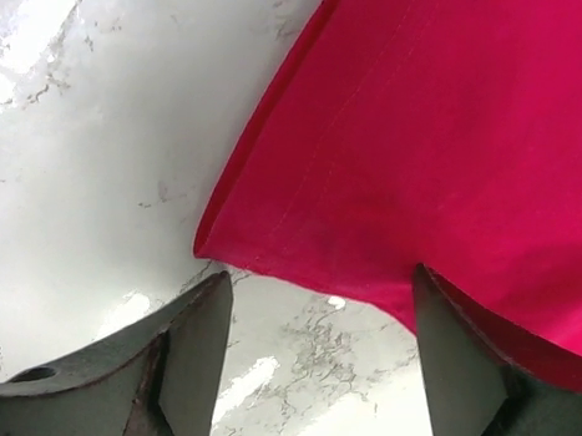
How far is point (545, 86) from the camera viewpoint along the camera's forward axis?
0.129m

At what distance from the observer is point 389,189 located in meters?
0.138

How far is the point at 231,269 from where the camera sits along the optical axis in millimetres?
152

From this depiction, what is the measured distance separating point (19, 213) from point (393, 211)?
0.334 ft

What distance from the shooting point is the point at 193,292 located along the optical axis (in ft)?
0.408

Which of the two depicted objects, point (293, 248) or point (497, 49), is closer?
point (497, 49)

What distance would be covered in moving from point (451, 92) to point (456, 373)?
0.235 ft

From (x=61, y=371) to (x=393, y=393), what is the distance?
147 mm

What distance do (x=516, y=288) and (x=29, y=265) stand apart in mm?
154

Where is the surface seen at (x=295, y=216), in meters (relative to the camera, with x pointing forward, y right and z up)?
(0.139, 0.002, 0.001)

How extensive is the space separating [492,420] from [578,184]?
0.102m

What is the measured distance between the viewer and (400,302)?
163 millimetres

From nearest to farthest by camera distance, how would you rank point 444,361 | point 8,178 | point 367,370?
1. point 444,361
2. point 8,178
3. point 367,370

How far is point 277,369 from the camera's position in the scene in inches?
7.00

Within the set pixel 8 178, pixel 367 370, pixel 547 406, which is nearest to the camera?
pixel 547 406

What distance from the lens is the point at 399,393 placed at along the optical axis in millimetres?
194

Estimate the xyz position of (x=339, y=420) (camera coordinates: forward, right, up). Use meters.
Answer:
(0.198, 0.020, -0.083)

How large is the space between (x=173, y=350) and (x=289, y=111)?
0.210ft

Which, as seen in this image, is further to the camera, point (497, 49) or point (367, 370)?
point (367, 370)

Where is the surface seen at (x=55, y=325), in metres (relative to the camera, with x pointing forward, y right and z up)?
(0.153, -0.072, -0.033)

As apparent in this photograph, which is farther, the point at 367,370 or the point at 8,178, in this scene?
the point at 367,370

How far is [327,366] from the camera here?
0.592 ft

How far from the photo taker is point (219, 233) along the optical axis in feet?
0.460
